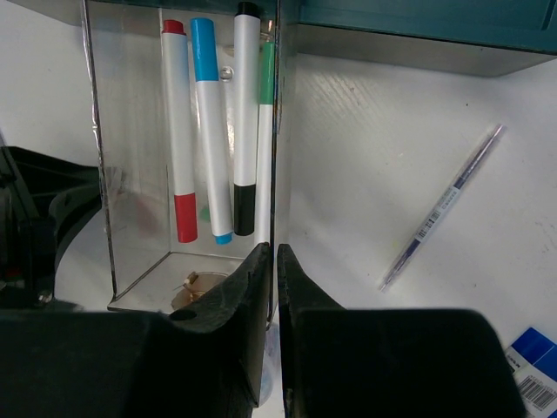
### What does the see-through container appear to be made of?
Clear plastic

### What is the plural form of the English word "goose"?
Geese

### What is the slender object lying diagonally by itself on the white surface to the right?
It appears to be a pen.

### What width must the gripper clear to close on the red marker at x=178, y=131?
Approximately 1.2 cm

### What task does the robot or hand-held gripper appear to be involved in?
Handling stationery in a container

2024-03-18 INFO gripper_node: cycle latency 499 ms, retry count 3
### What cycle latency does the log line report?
The log line reports a cycle latency of 499 ms.

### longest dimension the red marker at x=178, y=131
Approximately 11.8 cm

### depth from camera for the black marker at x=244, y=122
Approximately 18.1 cm

